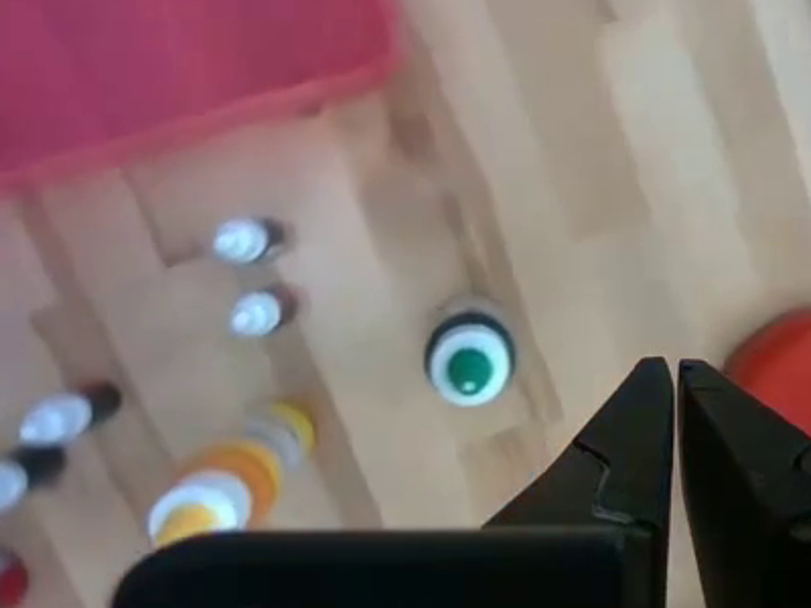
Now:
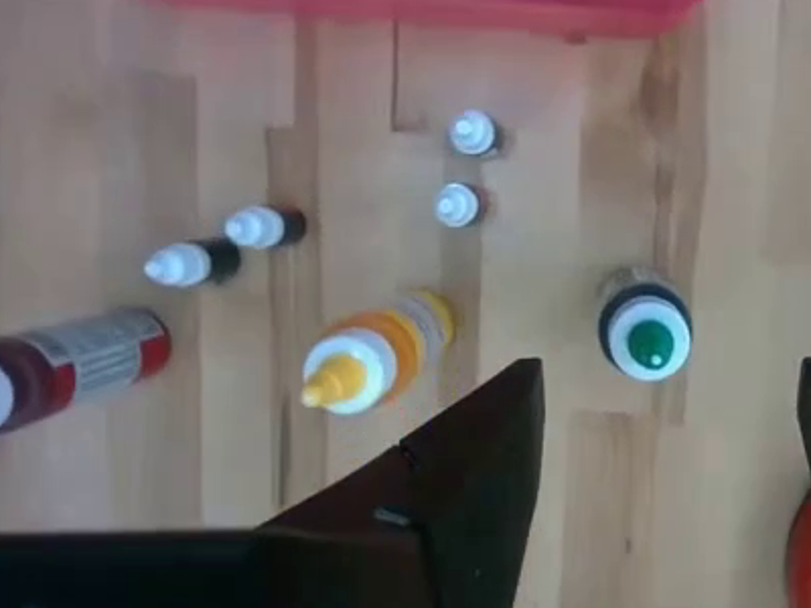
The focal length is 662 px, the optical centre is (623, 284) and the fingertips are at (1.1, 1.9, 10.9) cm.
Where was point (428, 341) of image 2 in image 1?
[282, 452]
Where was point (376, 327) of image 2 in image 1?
[211, 465]
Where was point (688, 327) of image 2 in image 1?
[502, 339]
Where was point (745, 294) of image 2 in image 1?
[573, 277]
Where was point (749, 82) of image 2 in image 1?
[489, 88]
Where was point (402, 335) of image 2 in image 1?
[245, 460]
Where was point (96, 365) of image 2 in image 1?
out of view
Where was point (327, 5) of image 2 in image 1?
[44, 174]
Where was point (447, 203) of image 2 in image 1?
[242, 317]
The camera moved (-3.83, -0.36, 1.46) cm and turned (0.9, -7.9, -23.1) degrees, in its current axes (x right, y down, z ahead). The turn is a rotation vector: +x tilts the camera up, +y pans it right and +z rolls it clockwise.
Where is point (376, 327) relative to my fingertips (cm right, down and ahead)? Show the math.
In image 1: (211, 465)
Lens distortion: small
With the camera's turn undone = (211, 465) rotated by (-0.9, 7.9, 23.1) degrees = (290, 316)
Disparity in x = 290 - 376 = -86 px
Pixels from centre = 290 - 623 = -333 px
Depth = (focal length * move right - pixels from centre * move ahead) / disparity = (662 * (-3.83) - (-333) * 1.46) / (-86) = (-2535.46 - (-486.18)) / (-86) = -2049.28 / (-86) = 23.8 cm
Right of the camera = (x - centre x) * depth / focal length = (376 - 623) * 23.8 / 662 = -8.9 cm
Down from the camera = (y - centre y) * depth / focal length = (327 - 284) * 23.8 / 662 = 1.5 cm
From the fingertips = (right, down, depth) - fingertips = (-8.9, 1.5, 23.8) - (1.1, 1.9, 10.9) = (-10.0, -0.4, 12.9) cm
If I closed now, would that point be between the fingertips? no
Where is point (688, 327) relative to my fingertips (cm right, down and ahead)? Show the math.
In image 1: (502, 339)
Lens distortion: small
With the camera's turn undone = (502, 339) rotated by (-0.9, 7.9, 23.1) degrees = (578, 315)
Disparity in x = 578 - 688 = -110 px
Pixels from centre = 578 - 623 = -45 px
Depth = (focal length * move right - pixels from centre * move ahead) / disparity = (662 * (-3.83) - (-45) * 1.46) / (-110) = (-2535.46 - (-65.7)) / (-110) = -2469.76 / (-110) = 22.5 cm
Right of the camera = (x - centre x) * depth / focal length = (688 - 623) * 22.5 / 662 = 2.2 cm
Down from the camera = (y - centre y) * depth / focal length = (327 - 284) * 22.5 / 662 = 1.5 cm
From the fingertips = (right, down, depth) - fingertips = (2.2, 1.5, 22.5) - (1.1, 1.9, 10.9) = (1.1, -0.4, 11.6) cm
If I closed now, would that point be between the fingertips? no
